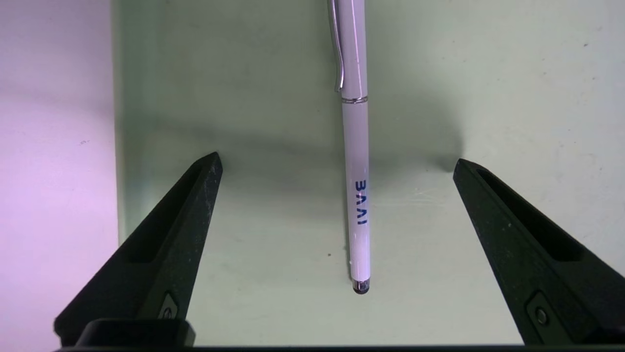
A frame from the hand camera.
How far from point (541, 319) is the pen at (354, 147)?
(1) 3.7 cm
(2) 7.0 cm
2
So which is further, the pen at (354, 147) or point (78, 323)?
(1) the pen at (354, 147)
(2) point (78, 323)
1
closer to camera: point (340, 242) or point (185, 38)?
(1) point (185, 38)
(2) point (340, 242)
1
